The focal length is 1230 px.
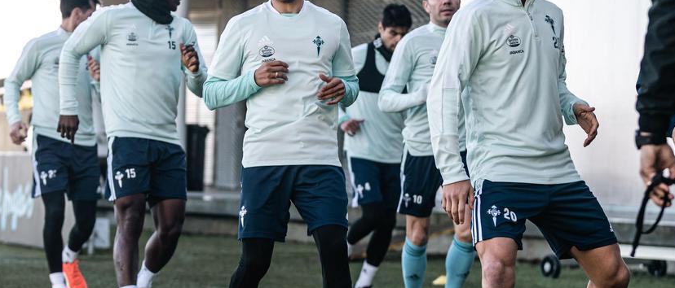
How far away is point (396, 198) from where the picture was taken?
840cm

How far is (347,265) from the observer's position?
5199 millimetres

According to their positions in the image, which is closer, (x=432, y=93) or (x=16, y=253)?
(x=432, y=93)

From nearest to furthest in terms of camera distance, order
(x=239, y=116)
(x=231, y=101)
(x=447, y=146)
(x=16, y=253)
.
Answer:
(x=447, y=146), (x=231, y=101), (x=16, y=253), (x=239, y=116)

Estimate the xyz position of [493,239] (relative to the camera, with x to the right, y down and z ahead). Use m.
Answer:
(0.57, 0.35, 4.53)

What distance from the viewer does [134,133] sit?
6.74 metres

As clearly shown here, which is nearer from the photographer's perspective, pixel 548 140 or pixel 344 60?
pixel 548 140

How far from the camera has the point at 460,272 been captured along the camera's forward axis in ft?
21.9

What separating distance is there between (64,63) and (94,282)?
3.26 meters

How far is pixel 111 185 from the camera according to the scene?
22.4 ft

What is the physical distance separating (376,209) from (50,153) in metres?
2.20

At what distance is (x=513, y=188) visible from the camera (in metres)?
4.56

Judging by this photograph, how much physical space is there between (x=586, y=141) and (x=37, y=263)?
25.3 feet

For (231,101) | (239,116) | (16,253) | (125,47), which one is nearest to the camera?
(231,101)

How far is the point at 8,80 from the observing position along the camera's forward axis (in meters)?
8.09

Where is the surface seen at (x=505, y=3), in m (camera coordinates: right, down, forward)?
(0.63, -0.53, 4.65)

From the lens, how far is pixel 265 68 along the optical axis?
5071 millimetres

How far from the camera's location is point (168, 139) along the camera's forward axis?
687 cm

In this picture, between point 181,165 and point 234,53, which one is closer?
point 234,53

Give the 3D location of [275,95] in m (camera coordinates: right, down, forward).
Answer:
(-0.27, -0.21, 5.26)

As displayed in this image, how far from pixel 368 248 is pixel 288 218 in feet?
10.4

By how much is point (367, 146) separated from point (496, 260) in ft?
12.8

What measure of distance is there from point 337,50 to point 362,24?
44.4 ft
